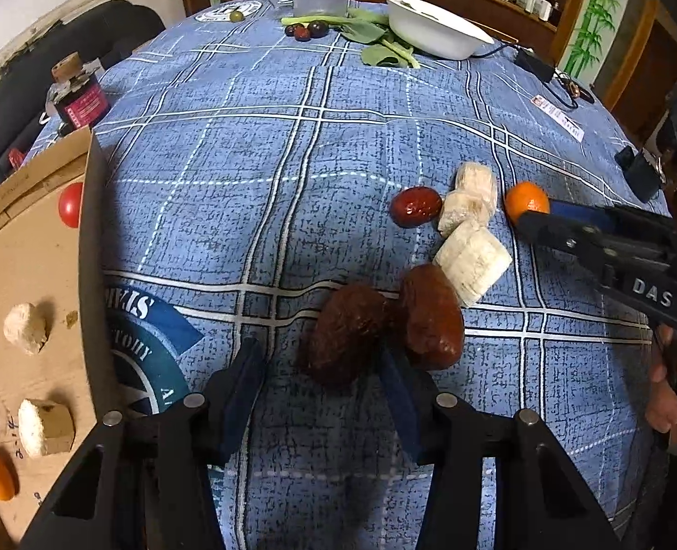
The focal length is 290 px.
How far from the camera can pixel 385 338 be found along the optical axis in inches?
4.39

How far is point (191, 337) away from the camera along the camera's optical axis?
0.395ft

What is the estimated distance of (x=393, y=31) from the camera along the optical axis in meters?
0.267

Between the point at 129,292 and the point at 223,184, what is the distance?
0.280 ft

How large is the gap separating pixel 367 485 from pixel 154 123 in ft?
0.960

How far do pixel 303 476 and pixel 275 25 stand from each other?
490 mm

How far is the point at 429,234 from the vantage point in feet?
0.498

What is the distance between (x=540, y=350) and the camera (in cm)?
13.0

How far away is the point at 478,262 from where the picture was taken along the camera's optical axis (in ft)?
0.387

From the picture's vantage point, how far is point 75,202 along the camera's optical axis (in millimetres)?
122

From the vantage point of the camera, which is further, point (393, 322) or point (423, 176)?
point (423, 176)

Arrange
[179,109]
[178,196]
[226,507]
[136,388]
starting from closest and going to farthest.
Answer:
[226,507]
[136,388]
[178,196]
[179,109]

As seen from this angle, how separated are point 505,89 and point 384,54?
15.5 centimetres

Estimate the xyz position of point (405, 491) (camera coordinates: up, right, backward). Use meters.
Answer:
(-0.093, 0.030, -0.097)

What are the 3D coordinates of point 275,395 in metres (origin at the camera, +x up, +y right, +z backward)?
(-0.050, -0.025, -0.111)

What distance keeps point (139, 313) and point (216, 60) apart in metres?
0.285

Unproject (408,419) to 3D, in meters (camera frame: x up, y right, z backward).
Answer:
(-0.042, 0.021, -0.075)

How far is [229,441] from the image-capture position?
0.067m

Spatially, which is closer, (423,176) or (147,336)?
(147,336)

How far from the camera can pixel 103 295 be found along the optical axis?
0.384 feet

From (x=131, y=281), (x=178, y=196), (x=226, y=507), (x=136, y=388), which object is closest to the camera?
(x=226, y=507)

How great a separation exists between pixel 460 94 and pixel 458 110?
0.035m

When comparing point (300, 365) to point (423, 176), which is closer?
point (300, 365)
